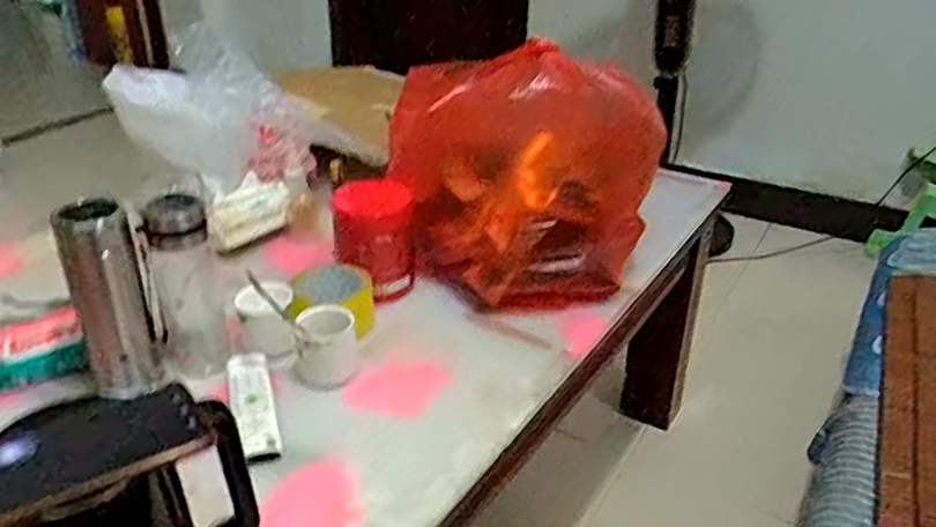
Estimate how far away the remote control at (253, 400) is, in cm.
79.8
